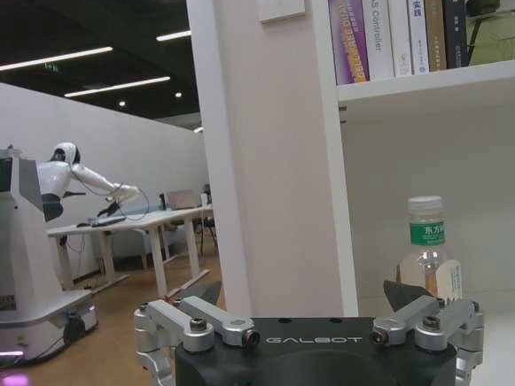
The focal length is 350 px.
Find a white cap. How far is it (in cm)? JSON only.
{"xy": [430, 204], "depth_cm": 41.7}
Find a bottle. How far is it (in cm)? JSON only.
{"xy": [497, 34], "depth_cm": 46.8}
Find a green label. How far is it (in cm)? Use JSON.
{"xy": [424, 234], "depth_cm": 42.0}
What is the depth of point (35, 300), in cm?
217.2
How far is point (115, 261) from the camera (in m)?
4.447
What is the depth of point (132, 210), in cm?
323.8
